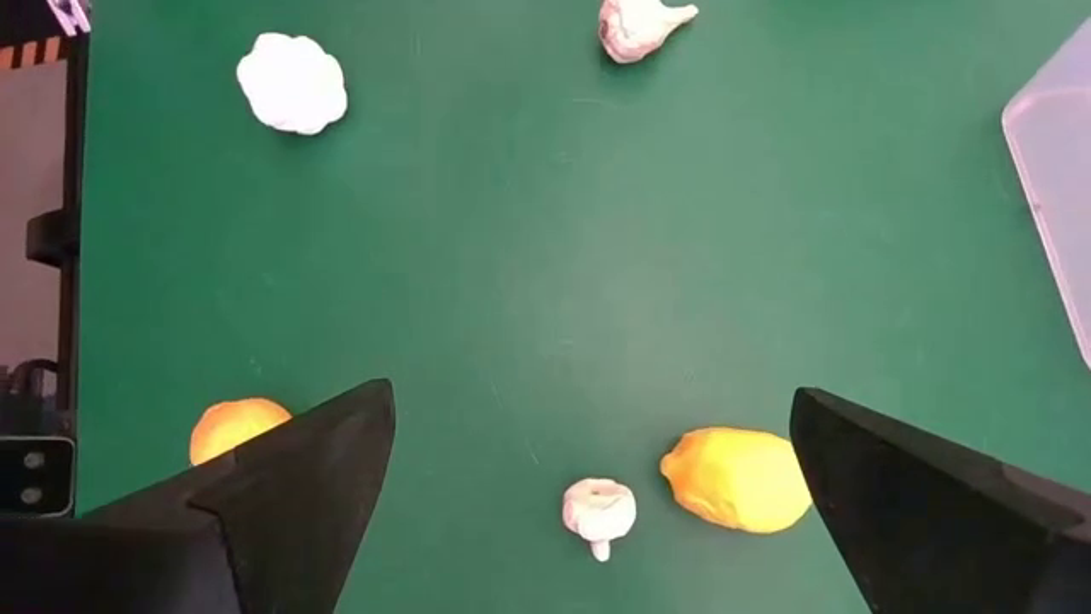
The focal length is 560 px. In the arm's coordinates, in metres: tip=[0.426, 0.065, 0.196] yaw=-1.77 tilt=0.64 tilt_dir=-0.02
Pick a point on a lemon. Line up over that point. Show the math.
Lemon: at (728, 468)
Going straight down, the gripper lands at: (614, 443)
Offset right in the picture ~ 0.052 m
Offset up in the picture ~ -0.013 m
Picture right, in the arm's axes = (cos(yaw), sin(yaw)) = (cos(-1.77), sin(-1.77)) = (-0.198, -0.980)
Picture up, in the arm's axes = (-sin(yaw), cos(yaw)) = (0.980, -0.198)
Move = offset right * picture right + offset up * picture up = 0.052 * (-0.198, -0.980) + (-0.013) * (0.980, -0.198) = (-0.023, -0.048) m
Target = tip + move = (0.426, 0.065) + (-0.023, -0.048) = (0.403, 0.017) m
Length of the move = sqrt((-0.023)**2 + (-0.048)**2) = 0.053 m
Lined up before the move (within 0.02 m)? 0.053 >= 0.02, so no
